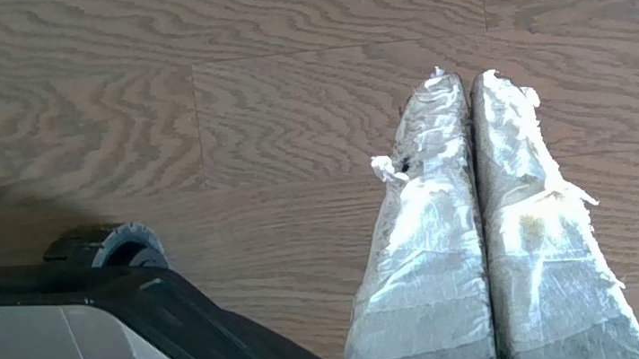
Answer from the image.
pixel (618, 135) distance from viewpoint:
52.4 centimetres
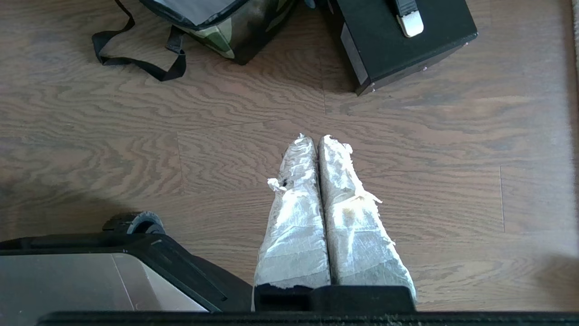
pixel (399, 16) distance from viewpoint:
41.0 centimetres
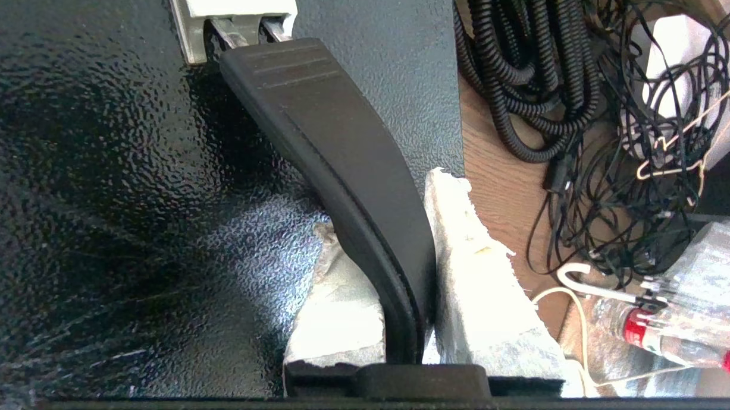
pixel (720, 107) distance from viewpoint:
64.5 centimetres
